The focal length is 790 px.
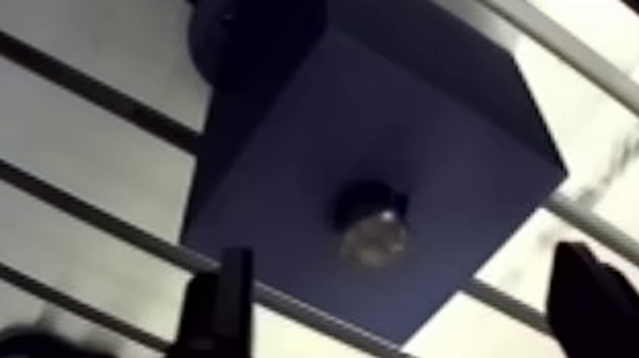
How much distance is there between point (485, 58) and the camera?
22.7cm

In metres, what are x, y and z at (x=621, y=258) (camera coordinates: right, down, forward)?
(0.124, 0.032, 0.306)

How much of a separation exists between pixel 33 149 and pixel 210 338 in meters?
0.172

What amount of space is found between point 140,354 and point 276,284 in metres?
0.147

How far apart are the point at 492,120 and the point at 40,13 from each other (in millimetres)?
149

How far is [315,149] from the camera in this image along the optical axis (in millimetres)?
192

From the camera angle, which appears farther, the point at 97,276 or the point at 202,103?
the point at 97,276

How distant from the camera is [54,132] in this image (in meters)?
0.270

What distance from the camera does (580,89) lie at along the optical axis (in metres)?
0.261

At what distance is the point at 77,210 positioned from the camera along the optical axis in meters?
0.293

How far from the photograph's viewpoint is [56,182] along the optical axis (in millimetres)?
282

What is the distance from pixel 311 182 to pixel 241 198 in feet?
0.060

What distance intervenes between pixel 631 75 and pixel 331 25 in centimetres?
13.3

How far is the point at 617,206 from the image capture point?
289 mm

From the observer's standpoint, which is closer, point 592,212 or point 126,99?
point 126,99

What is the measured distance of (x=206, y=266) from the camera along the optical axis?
1.006 feet

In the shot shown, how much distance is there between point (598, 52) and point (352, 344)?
161 mm

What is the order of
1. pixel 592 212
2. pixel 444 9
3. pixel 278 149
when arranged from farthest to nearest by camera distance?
pixel 592 212
pixel 444 9
pixel 278 149

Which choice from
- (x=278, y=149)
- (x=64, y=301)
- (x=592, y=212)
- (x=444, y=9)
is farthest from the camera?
(x=64, y=301)

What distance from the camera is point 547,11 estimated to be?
24.5cm

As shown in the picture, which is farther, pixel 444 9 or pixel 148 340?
pixel 148 340

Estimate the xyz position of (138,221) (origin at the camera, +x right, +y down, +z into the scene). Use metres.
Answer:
(-0.068, 0.016, 0.292)

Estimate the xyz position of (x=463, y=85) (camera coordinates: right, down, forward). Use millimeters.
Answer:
(37, -24, 198)
